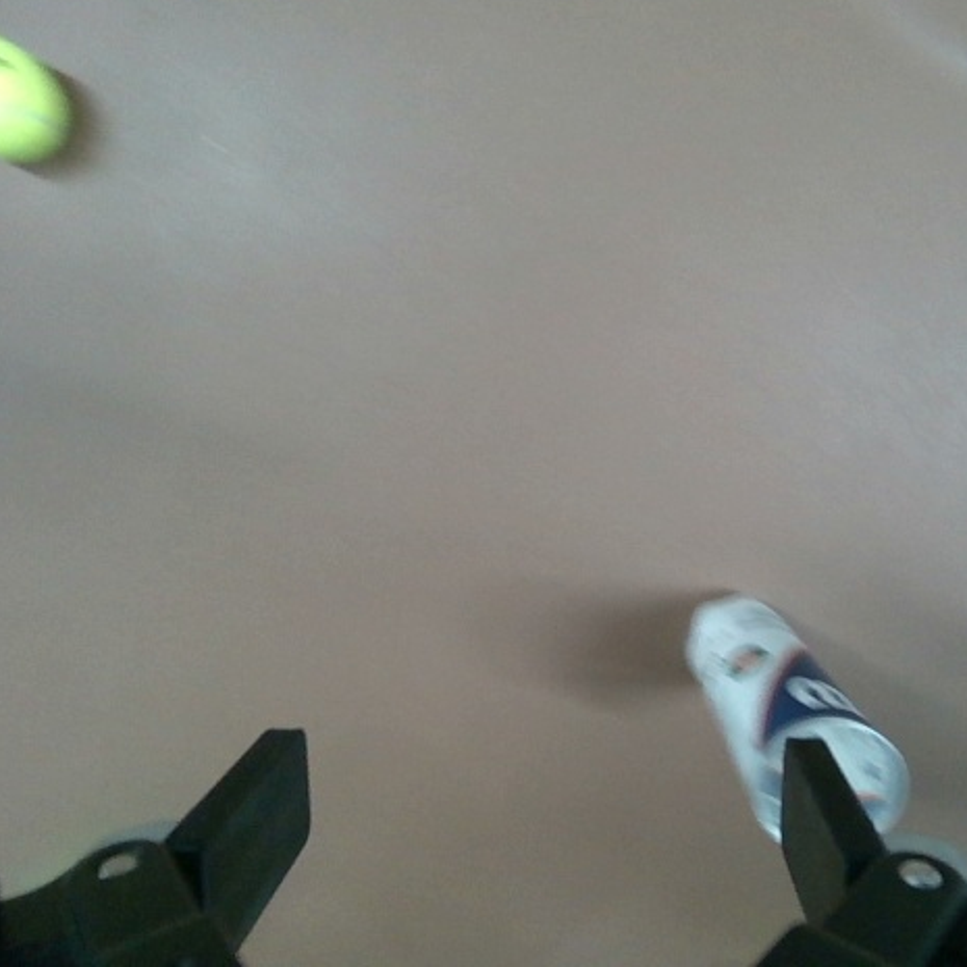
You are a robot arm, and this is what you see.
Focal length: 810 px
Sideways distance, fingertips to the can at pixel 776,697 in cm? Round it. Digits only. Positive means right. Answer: 11
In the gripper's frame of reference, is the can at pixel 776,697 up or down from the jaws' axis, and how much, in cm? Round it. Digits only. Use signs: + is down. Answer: 8
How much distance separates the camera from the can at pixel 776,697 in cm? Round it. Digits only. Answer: 43
